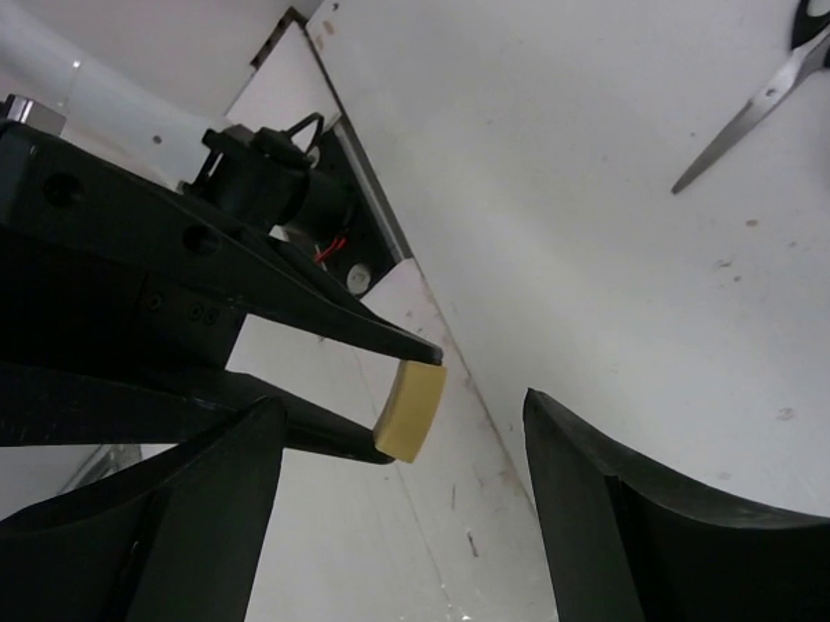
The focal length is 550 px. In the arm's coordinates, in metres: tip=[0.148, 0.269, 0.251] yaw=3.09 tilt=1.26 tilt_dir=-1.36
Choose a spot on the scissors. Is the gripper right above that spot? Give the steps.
Scissors: at (826, 42)
Where the gripper would land: (659, 451)
Offset right in the image ≈ 0.122 m
Offset up in the image ≈ 0.211 m
Image right, in the arm's axes = (cos(yaw), sin(yaw)) = (cos(3.09), sin(3.09)) = (-0.999, 0.052)
Image up, in the arm's axes = (-sin(yaw), cos(yaw)) = (-0.052, -0.999)
Move = offset right × image right + offset up × image up = 0.122 × (-0.999, 0.052) + 0.211 × (-0.052, -0.999) = (-0.133, -0.204) m
New position = tip + move = (0.148, 0.269) + (-0.133, -0.204) = (0.015, 0.065) m
Distance to move = √((-0.133)² + (-0.204)²) = 0.244 m
Lined up (within 0.02 m)? 0.244 ≥ 0.02, so no
